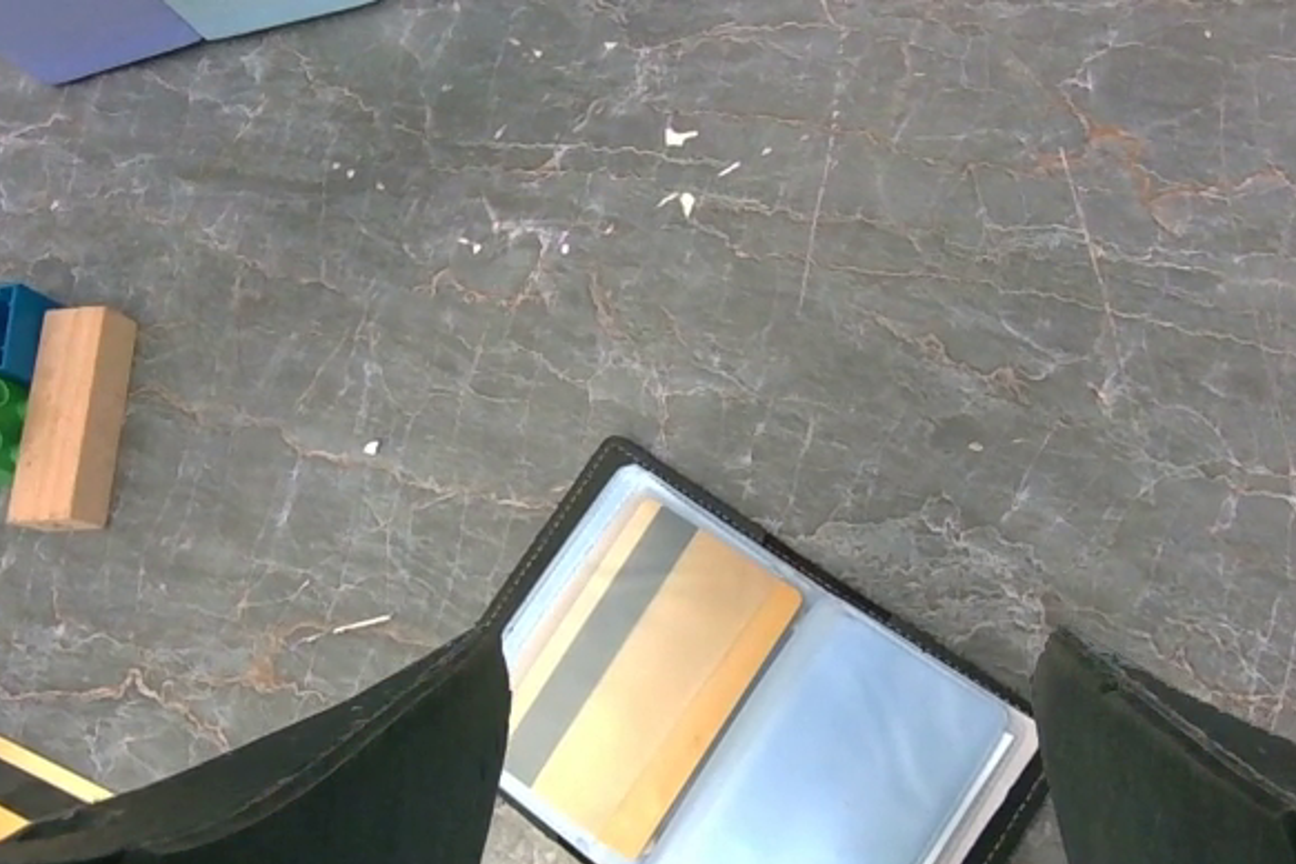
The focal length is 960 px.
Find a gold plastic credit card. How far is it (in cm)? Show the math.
Location: (643, 656)
Edge pixels: (550, 803), (719, 539)
Size in pixels = √((719 − 550)² + (803 − 539)²) = 313 px
True size ≈ 8.6 cm
Distance from the camera = focal length × true size / size in pixels = 960 × 8.6 / 313 = 26.4 cm
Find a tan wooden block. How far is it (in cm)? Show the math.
Location: (87, 343)
Edge pixels: (56, 529), (91, 308)
Size in pixels = √((91 − 56)² + (529 − 308)²) = 224 px
True size ≈ 7.6 cm
Distance from the camera = focal length × true size / size in pixels = 960 × 7.6 / 224 = 32.6 cm
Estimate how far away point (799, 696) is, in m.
0.26
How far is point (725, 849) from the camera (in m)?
0.25
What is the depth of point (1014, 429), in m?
0.27
